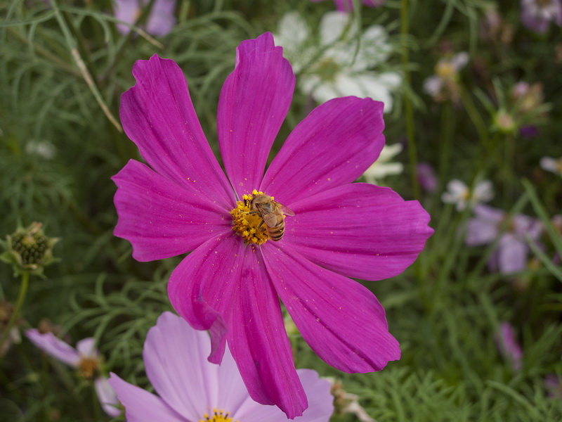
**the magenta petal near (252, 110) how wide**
17 millimetres

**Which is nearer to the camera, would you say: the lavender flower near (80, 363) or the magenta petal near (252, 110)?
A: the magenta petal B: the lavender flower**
A

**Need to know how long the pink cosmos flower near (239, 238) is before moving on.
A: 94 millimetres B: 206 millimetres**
A

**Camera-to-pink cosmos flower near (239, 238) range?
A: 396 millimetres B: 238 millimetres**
B

